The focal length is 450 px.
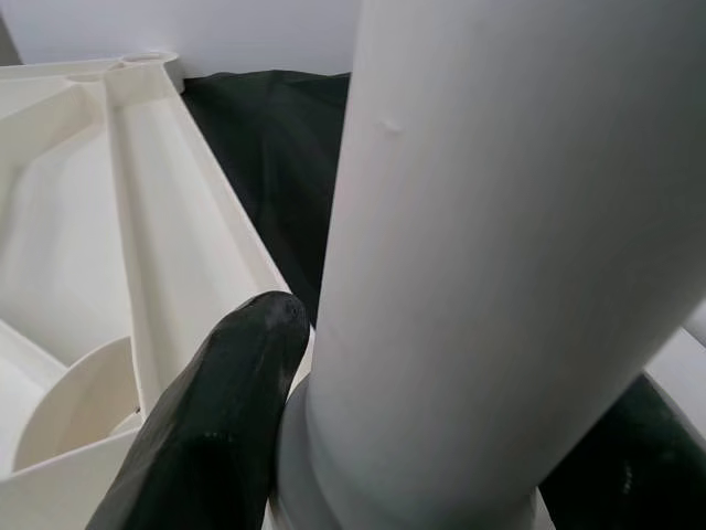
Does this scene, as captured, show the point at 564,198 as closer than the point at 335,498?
Yes

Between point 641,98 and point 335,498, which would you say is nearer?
point 641,98

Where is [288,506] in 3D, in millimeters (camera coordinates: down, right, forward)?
(35, -9, 63)

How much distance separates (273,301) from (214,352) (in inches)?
0.65

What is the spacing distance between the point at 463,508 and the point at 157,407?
1.71 inches

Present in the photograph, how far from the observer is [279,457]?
65 millimetres

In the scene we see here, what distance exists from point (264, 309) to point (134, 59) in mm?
486

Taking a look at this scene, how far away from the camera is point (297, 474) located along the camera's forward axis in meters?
0.064

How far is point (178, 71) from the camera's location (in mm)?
477

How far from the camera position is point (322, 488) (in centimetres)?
6.4

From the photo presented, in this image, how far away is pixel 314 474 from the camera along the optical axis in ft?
0.212

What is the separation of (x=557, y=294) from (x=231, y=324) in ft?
0.157

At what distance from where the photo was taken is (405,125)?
0.146 ft

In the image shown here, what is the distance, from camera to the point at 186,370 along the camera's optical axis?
0.214 feet

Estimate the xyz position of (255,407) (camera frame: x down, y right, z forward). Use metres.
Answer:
(0.020, -0.013, 0.060)

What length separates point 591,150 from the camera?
1.59 inches

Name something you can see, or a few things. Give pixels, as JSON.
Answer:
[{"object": "leg", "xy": [496, 253]}]
